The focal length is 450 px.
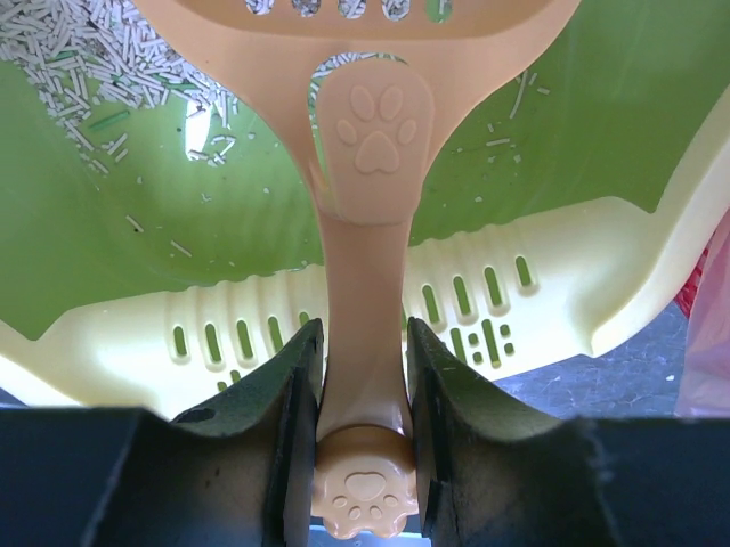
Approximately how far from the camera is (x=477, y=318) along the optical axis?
17.2cm

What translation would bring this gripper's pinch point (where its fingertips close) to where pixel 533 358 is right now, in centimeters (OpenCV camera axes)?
(6.9, 1.5, 3.5)

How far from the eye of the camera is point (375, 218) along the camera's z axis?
0.103 metres

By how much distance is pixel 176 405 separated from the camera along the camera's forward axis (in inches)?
6.97

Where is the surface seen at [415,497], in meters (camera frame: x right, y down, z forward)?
(0.012, 0.063, 0.125)

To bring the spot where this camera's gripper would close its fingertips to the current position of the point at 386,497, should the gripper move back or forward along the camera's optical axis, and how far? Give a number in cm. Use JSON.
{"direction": "back", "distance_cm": 2.6}

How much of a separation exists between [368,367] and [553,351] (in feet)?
0.322

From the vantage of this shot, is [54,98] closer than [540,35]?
No

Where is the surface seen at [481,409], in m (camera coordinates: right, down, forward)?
(0.020, 0.024, 0.081)

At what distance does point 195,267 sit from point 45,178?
0.259ft

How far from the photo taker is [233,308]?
17.0cm

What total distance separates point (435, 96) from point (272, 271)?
17.6 cm

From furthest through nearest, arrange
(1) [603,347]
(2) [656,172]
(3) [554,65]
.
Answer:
(3) [554,65] > (1) [603,347] > (2) [656,172]

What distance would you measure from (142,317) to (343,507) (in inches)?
4.06

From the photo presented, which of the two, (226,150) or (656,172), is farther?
(226,150)

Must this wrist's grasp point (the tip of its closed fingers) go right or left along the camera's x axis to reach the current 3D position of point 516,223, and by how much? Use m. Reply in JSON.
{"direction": "right", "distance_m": 0.056}

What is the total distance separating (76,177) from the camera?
207 mm

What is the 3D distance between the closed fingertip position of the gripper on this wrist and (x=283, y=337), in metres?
0.040

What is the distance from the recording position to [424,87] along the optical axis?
3.54 inches

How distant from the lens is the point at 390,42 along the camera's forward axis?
0.297ft

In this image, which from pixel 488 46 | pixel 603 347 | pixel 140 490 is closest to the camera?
pixel 140 490

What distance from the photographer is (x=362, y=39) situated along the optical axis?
0.296 feet

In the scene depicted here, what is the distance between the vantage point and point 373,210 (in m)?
0.102

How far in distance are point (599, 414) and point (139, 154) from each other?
1.262 feet

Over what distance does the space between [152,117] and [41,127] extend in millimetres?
46

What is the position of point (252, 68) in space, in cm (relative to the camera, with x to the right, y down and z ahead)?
(-2.5, -4.3, 9.2)

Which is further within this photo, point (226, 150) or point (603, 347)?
point (226, 150)
